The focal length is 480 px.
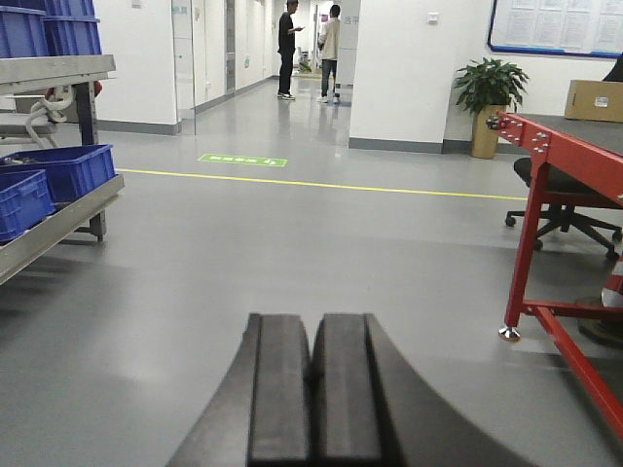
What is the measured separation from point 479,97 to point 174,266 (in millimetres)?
3374

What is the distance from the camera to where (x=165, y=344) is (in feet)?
5.41

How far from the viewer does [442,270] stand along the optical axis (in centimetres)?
229.4

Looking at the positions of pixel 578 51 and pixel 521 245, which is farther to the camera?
pixel 578 51

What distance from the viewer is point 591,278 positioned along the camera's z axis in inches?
89.16

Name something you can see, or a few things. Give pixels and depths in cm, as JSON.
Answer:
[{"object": "package", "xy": [595, 100], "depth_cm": 186.9}, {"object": "red table", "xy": [559, 147], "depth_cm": 149.0}]

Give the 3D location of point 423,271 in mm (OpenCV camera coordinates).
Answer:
(531, 248, 2278)

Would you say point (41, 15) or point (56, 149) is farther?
point (56, 149)

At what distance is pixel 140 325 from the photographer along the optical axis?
1.76 metres

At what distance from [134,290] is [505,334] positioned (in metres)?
1.47

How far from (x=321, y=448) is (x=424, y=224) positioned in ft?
9.46

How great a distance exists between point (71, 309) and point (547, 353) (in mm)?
1733

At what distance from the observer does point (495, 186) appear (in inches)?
145.86

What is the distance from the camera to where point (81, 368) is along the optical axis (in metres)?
1.51

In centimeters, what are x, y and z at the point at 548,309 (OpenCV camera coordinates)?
(85.3, 32.5, 174.5)

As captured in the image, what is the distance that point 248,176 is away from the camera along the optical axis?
3826 millimetres

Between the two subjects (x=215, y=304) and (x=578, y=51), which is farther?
(x=578, y=51)

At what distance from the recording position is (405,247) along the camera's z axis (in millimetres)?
2599
